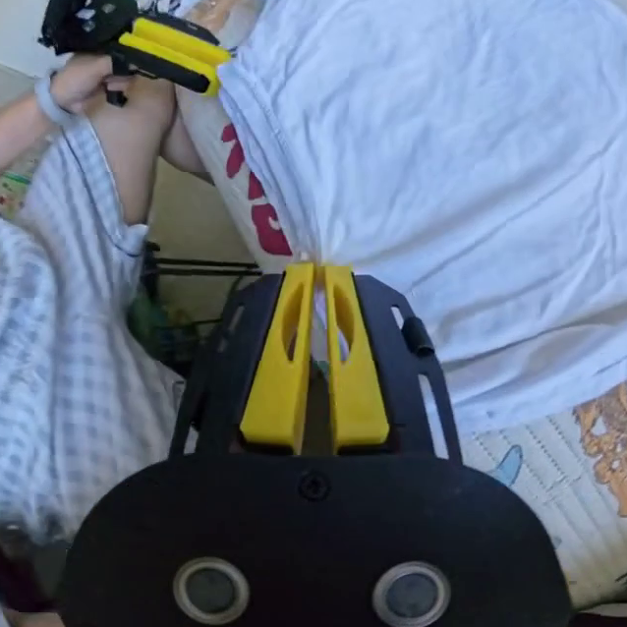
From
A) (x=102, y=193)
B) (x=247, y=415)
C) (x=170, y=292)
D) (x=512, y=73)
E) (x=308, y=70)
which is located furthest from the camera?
(x=170, y=292)

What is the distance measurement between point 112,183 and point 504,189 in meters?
0.419

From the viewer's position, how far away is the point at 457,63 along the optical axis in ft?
0.411

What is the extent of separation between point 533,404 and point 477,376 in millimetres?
41

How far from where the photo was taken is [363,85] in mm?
159

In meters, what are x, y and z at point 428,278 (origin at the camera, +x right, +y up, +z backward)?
(0.070, 0.020, -0.158)

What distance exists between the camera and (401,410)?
67mm

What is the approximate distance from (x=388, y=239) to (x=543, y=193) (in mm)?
102

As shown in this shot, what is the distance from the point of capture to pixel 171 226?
1116 mm

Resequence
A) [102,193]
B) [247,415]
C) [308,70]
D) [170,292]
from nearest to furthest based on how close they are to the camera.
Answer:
[247,415], [308,70], [102,193], [170,292]

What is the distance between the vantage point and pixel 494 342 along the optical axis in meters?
0.141

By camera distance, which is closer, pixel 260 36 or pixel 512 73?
pixel 512 73

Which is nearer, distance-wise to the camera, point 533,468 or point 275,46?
point 533,468

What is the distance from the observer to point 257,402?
0.229 ft

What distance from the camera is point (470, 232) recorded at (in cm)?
13.9

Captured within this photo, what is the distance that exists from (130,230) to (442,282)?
0.354 metres

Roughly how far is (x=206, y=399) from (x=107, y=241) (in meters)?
0.322

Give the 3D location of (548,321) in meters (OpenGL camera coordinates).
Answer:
(0.134, -0.010, -0.125)

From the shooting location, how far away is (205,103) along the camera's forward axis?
255mm

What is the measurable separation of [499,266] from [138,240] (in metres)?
0.379

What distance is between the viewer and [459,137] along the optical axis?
136 millimetres

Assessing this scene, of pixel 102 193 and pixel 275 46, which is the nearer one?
pixel 275 46

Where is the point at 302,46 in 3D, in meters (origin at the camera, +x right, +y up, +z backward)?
(-0.012, 0.237, -0.175)
